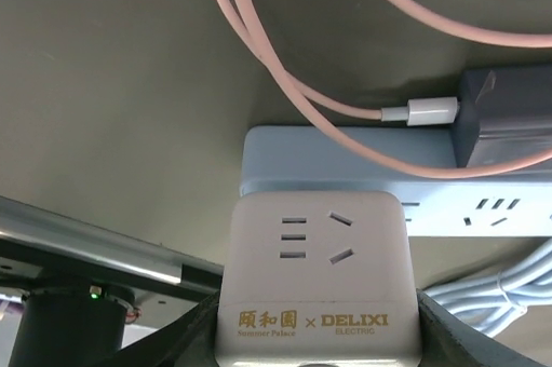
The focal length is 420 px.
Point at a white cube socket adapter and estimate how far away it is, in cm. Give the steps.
Pixel: (318, 331)
Edge pixels: (220, 300), (416, 300)
Size in pixels = 416 - 220 = 196 px
True size ≈ 5.4 cm
Depth = focal length × true size / size in pixels = 420 × 5.4 / 196 = 11.6 cm
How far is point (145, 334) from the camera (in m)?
0.402
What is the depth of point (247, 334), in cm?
11.0
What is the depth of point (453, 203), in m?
0.162
